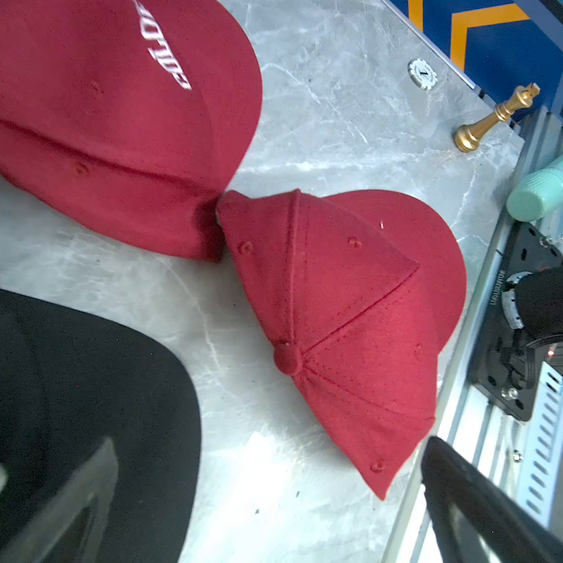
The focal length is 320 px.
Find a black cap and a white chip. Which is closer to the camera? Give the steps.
Black cap: pixel (2, 390), depth ≈ 16.3 cm
White chip: pixel (422, 73), depth ≈ 37.7 cm
Depths: 16.3 < 37.7
Answer: black cap
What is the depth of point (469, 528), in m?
0.077
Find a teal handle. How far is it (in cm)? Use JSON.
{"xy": [553, 175], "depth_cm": 34.4}
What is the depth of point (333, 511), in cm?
22.3
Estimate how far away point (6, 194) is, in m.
0.205
